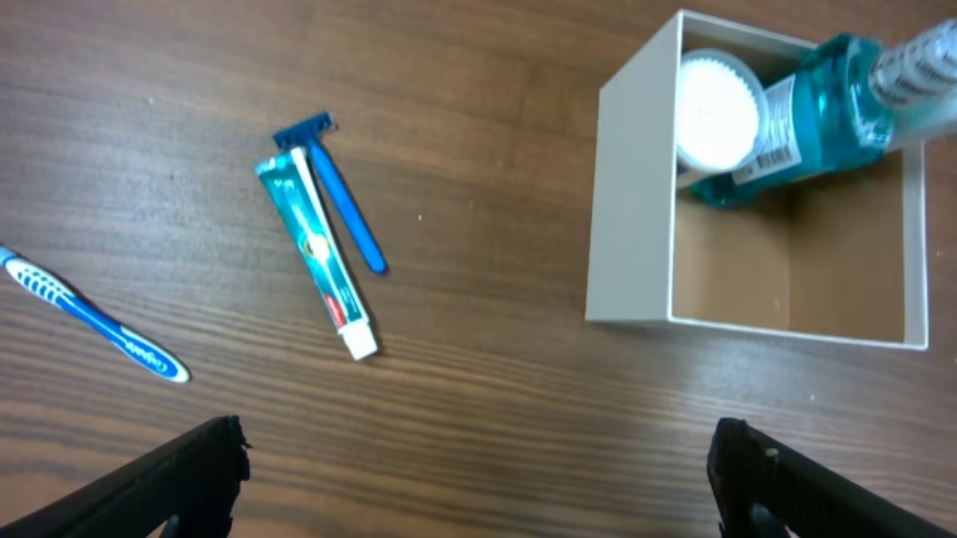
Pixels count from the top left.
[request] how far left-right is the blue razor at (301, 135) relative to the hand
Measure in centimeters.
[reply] left: 11.8
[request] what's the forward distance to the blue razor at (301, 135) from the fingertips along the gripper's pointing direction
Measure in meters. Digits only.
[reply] 0.259
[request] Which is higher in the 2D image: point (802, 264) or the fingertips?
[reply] point (802, 264)
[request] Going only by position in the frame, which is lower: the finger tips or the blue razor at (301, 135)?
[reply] the finger tips
